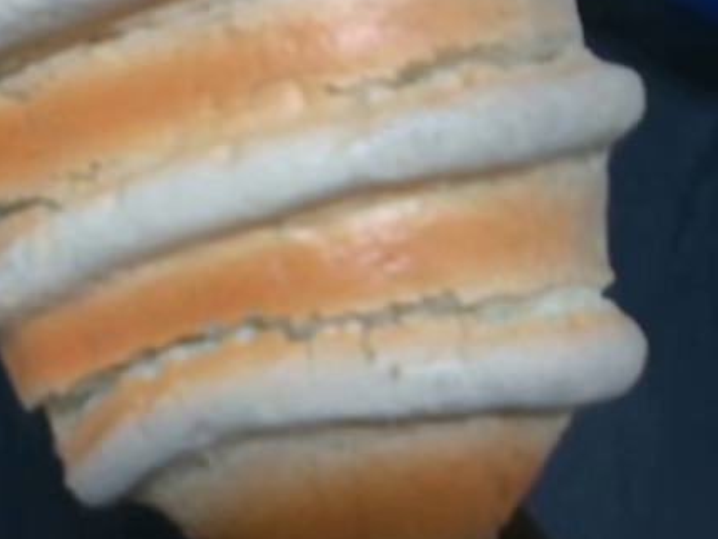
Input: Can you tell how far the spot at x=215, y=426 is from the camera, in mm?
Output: 82 mm
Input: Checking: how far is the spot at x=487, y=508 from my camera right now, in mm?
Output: 86 mm
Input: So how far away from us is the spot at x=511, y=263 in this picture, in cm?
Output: 8.4 cm
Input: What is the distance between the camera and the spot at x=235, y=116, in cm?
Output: 7.8 cm
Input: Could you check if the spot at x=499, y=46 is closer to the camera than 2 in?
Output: No
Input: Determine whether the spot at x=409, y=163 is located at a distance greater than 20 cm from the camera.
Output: No
